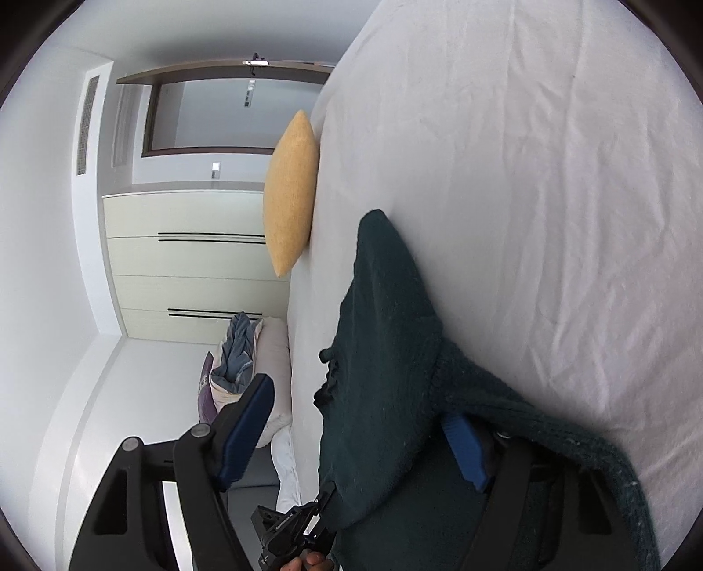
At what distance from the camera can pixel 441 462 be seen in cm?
11.9

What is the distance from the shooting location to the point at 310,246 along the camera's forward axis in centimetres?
67.4

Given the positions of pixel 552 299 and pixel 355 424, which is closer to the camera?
pixel 552 299

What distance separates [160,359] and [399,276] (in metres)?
2.84

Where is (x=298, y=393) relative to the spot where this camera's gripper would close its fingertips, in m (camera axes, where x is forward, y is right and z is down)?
(0.784, -0.203, 0.288)

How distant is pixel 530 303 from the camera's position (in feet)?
0.25

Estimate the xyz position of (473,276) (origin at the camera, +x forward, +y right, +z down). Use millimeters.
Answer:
(106, 50, -11)

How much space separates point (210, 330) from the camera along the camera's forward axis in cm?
240.0

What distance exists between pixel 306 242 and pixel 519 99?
0.65m

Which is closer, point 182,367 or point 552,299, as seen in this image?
point 552,299

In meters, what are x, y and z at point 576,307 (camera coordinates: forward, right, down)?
(0.059, 0.064, 0.001)

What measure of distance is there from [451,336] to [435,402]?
0.03m

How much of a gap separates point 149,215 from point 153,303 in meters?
0.85

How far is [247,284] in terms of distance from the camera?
2283 millimetres

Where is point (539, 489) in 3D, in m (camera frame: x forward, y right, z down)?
(0.061, 0.066, 0.067)

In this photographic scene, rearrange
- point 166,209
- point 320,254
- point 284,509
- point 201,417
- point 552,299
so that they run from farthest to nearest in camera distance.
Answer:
point 166,209 > point 201,417 > point 284,509 > point 320,254 > point 552,299

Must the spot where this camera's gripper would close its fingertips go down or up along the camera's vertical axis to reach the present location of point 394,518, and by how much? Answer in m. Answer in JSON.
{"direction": "down", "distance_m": 0.128}

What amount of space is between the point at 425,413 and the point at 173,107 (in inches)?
152.80

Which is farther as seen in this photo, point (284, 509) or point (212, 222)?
point (212, 222)

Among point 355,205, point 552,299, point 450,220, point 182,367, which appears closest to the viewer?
point 552,299

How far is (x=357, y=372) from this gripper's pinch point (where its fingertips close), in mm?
79

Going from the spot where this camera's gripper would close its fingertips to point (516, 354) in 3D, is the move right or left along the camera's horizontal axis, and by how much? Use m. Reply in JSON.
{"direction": "right", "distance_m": 0.056}

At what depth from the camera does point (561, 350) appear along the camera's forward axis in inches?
2.51

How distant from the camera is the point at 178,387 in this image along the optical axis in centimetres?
195.8

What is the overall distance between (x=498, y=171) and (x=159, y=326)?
297.8cm

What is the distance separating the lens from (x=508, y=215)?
3.36 inches

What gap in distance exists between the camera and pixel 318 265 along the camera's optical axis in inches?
21.78
